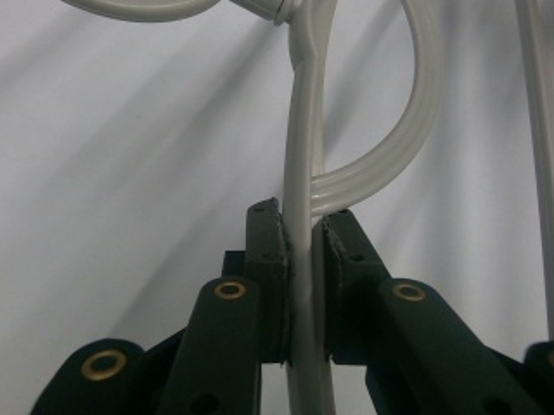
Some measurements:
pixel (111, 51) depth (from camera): 18 cm
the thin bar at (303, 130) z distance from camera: 10 cm
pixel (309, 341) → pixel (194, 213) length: 9 cm
